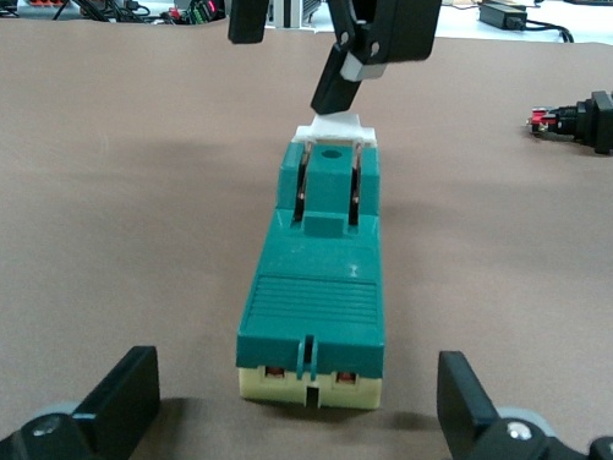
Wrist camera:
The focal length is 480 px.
Q: The load switch — how wide is it in reality?
A: 4.1 cm
Q: At what distance from the camera does the load switch appear?
A: 15.0 cm
